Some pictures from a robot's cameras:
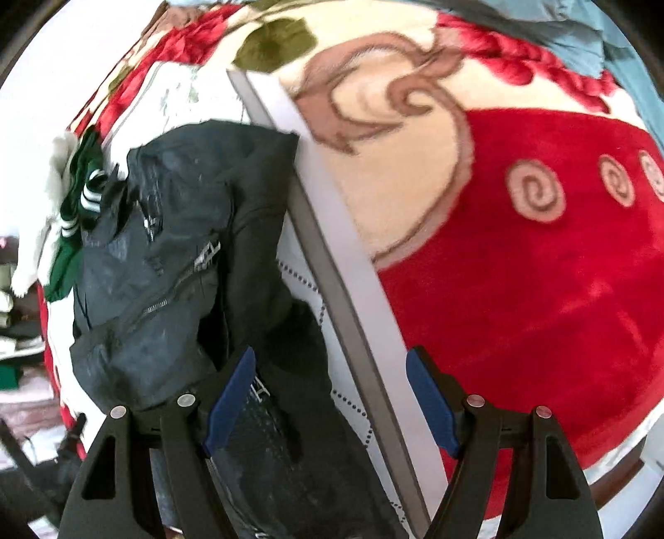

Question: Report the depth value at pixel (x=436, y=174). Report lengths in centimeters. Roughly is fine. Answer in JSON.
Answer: {"result_cm": 18}

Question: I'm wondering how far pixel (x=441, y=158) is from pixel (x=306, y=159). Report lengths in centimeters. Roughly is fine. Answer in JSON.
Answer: {"result_cm": 12}

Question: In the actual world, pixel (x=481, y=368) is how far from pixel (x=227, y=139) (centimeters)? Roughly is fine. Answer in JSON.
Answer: {"result_cm": 30}

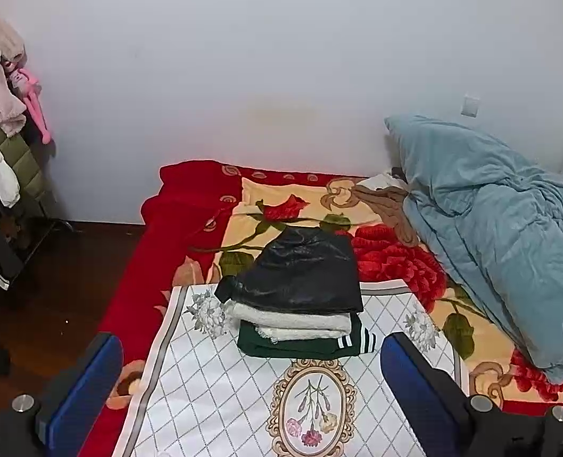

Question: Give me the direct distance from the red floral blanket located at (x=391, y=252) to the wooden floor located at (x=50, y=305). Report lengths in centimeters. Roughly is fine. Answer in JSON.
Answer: {"result_cm": 191}

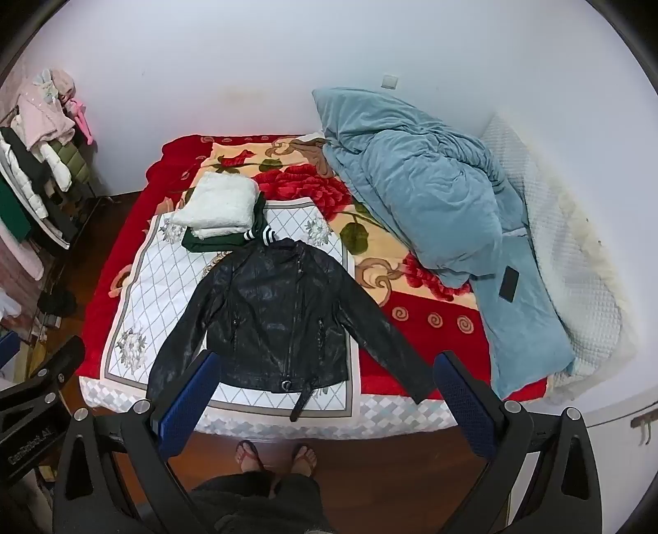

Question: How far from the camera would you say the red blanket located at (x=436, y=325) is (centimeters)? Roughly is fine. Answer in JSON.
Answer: {"result_cm": 96}

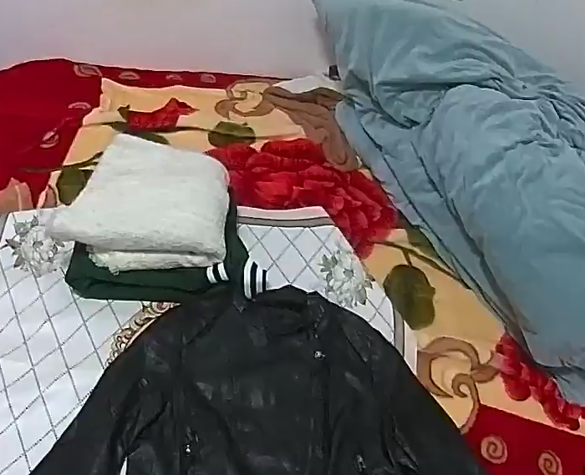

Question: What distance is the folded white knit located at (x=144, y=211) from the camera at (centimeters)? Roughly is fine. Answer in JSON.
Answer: {"result_cm": 99}

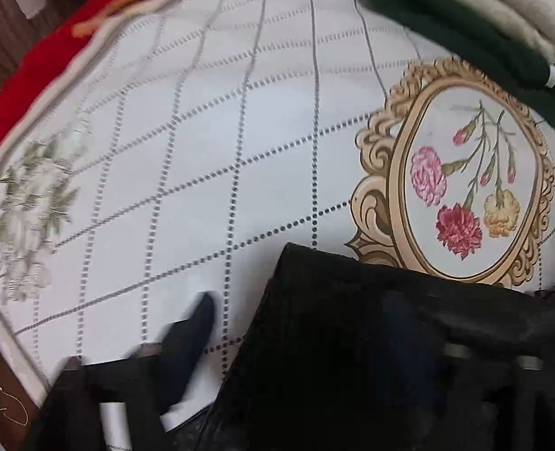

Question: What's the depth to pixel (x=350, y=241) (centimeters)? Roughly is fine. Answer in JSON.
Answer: {"result_cm": 20}

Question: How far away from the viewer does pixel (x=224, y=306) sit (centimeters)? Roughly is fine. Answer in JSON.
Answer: {"result_cm": 19}

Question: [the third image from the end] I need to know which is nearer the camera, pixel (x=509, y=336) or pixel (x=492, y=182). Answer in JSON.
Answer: {"result": "pixel (x=509, y=336)"}

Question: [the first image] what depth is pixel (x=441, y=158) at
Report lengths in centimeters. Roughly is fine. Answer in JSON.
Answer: {"result_cm": 18}

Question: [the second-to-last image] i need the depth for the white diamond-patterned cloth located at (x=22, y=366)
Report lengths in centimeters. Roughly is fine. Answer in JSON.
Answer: {"result_cm": 89}

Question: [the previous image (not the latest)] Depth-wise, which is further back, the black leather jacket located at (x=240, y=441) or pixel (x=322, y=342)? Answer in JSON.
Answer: {"result": "pixel (x=322, y=342)"}

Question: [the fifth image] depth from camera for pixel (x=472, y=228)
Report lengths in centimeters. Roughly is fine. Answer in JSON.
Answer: {"result_cm": 20}

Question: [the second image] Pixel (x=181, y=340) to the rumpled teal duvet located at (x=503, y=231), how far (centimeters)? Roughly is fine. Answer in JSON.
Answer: {"result_cm": 120}

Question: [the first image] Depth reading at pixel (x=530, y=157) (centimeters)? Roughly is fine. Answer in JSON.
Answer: {"result_cm": 15}

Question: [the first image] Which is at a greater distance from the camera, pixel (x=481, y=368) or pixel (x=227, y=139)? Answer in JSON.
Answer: {"result": "pixel (x=227, y=139)"}

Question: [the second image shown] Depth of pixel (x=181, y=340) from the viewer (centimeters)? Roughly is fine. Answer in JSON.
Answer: {"result_cm": 97}

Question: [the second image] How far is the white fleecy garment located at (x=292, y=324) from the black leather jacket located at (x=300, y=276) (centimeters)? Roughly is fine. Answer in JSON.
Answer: {"result_cm": 14}

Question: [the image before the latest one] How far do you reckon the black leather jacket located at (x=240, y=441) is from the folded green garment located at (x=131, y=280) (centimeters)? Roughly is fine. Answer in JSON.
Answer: {"result_cm": 41}

